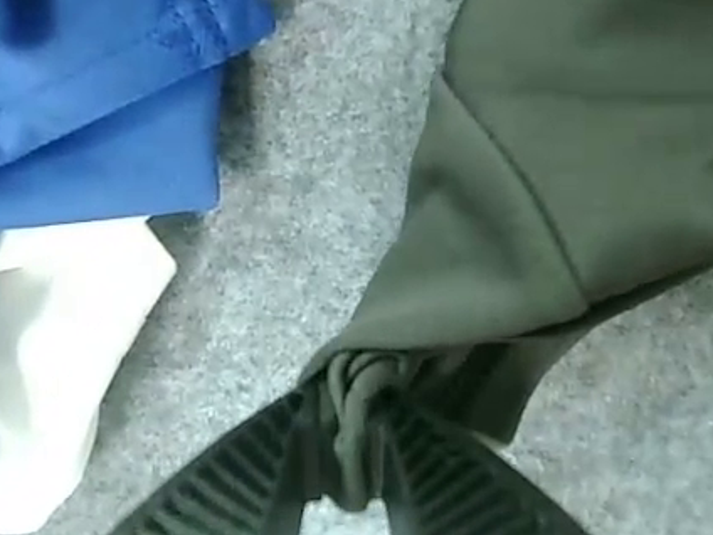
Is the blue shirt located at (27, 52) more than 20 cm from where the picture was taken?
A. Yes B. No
B
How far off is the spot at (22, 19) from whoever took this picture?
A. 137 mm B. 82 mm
A
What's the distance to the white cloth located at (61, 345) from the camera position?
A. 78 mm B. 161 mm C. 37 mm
B
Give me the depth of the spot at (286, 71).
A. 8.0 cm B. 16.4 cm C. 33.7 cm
B
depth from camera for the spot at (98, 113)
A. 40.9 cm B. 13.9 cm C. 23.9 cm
B
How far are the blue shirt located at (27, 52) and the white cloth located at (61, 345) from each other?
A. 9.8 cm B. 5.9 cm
B
